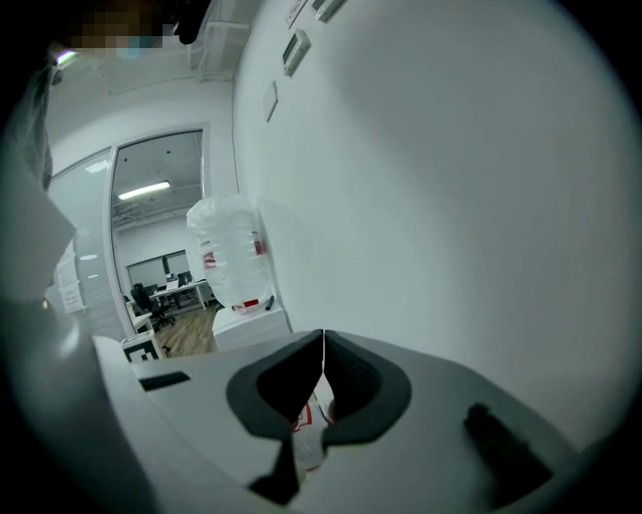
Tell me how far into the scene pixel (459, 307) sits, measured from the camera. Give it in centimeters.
about 9.6cm

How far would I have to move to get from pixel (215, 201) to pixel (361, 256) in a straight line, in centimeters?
about 55.6cm

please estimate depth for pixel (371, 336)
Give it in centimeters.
about 19.7cm

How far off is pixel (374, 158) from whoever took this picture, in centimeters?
about 13.1cm

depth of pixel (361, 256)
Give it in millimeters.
about 181mm

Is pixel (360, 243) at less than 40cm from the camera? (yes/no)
yes

